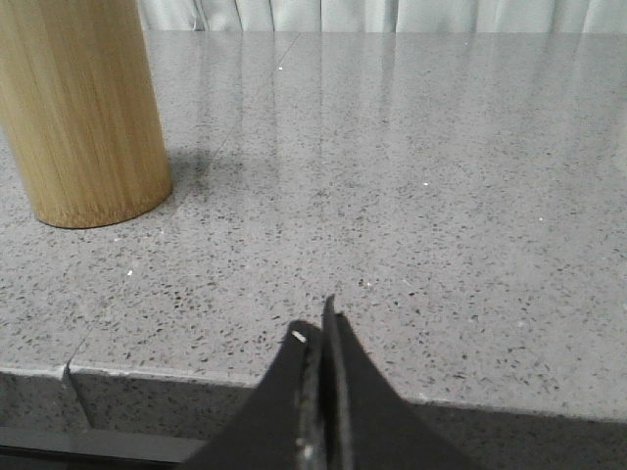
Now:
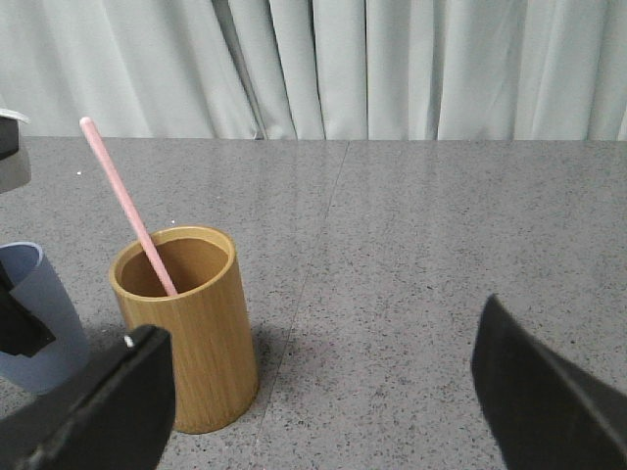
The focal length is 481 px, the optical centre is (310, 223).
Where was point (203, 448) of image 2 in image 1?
[87, 240]
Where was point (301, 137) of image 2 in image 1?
[246, 29]
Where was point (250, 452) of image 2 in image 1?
[150, 242]
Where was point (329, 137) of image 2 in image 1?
[278, 28]
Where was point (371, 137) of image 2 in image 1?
[325, 29]
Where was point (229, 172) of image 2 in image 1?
[161, 50]
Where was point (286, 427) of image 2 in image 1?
[202, 221]
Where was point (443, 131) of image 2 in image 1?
[402, 25]
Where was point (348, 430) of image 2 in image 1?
[280, 222]
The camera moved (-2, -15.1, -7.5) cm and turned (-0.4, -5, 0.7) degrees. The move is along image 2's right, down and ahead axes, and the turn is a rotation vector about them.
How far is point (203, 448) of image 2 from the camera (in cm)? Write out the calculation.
Match in image 1: (87, 240)
Lens distortion: small
Without the rotation = (87, 240) rotated by (0.4, 5, -0.7) degrees = (136, 238)
Parallax in y = 238 - 448 = -210 px
Pixels from centre = 238 - 223 = 15 px
Depth = (focal length · move down - pixels from centre · move ahead) / parallax = (481 · (-15.1) - 15 · (-7.5)) / (-210) = (-7263.1 - (-112.5)) / (-210) = -7150.6 / (-210) = 34.1 cm
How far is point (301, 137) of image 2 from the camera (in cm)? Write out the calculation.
Match in image 1: (246, 29)
Lens distortion: small
Without the rotation = (246, 29) rotated by (0.4, 5, -0.7) degrees = (286, 27)
Parallax in y = 27 - 137 = -110 px
Pixels from centre = 27 - 223 = -196 px
Depth = (focal length · move down - pixels from centre · move ahead) / parallax = (481 · (-15.1) - (-196) · (-7.5)) / (-110) = (-7263.1 - 1470) / (-110) = -8733.1 / (-110) = 79.4 cm
